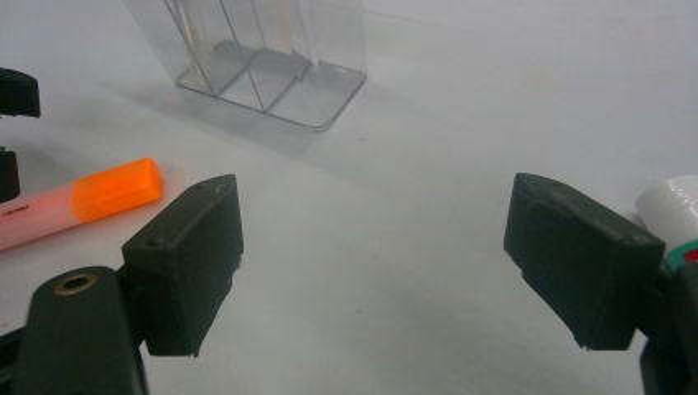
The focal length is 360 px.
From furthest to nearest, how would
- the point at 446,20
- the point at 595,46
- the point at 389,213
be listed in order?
the point at 446,20 > the point at 595,46 > the point at 389,213

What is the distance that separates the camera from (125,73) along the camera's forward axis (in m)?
0.266

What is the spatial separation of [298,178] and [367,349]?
0.093 meters

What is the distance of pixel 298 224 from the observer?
0.173 m

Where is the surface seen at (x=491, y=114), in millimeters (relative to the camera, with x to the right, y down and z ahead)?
(81, -47, 203)

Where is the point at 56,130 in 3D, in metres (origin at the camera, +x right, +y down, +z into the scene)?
(-0.192, -0.044, 0.234)

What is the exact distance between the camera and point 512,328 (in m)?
0.136

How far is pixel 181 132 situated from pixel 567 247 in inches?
8.41

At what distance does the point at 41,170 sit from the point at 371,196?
19.9 centimetres

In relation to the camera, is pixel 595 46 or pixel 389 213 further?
pixel 595 46

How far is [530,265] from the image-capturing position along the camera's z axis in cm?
8.9

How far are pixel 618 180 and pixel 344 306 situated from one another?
142mm

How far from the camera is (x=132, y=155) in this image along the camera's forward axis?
21.3cm

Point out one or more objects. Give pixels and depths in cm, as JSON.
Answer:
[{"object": "highlighter", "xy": [91, 201], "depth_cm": 17.5}, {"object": "white-capped tube", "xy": [670, 211], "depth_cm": 13.7}]

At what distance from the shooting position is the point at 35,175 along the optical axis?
211mm

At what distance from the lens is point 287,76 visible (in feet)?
0.597

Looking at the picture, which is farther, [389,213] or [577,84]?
[577,84]

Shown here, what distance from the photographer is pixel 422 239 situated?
0.162 m
